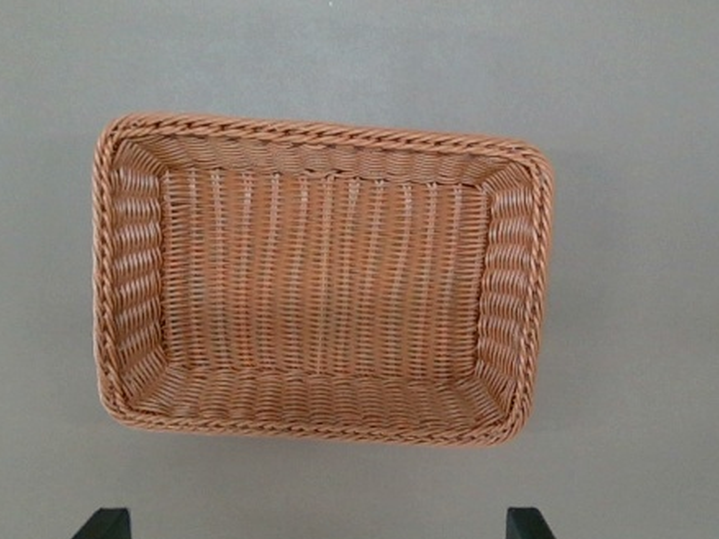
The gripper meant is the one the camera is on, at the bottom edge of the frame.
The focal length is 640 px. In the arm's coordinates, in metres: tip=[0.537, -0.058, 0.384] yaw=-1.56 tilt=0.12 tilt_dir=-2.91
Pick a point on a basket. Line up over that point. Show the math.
Basket: pixel (307, 279)
Going straight down, the gripper lands at: (336, 264)
Error right in the image ≈ -0.024 m
Error up in the image ≈ -0.012 m
Image right, in the arm's axes = (cos(yaw), sin(yaw)) = (cos(-1.56), sin(-1.56)) = (0.011, -1.000)
Image up, in the arm's axes = (-sin(yaw), cos(yaw)) = (1.000, 0.011)
Move = error right · image right + error up · image up = -0.024 · (0.011, -1.000) + (-0.012) · (1.000, 0.011) = (-0.012, 0.024) m
New position = tip + move = (0.537, -0.058) + (-0.012, 0.024) = (0.525, -0.034) m
Length of the move = √((-0.012)² + 0.024²) = 0.027 m
Lined up already (within 0.02 m)? 0.027 ≥ 0.02, so no
